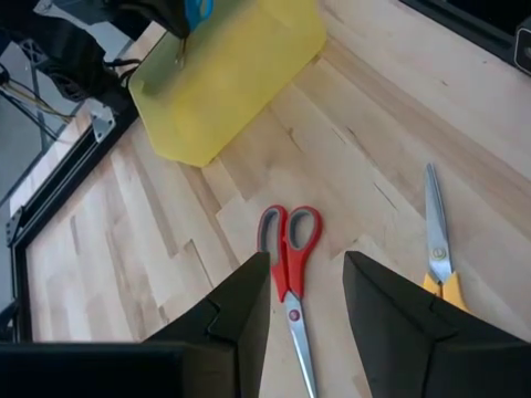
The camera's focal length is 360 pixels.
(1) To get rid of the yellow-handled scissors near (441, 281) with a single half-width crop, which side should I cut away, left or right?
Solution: Right
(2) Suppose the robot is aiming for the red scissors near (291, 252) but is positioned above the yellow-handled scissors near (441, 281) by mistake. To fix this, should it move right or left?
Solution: Left
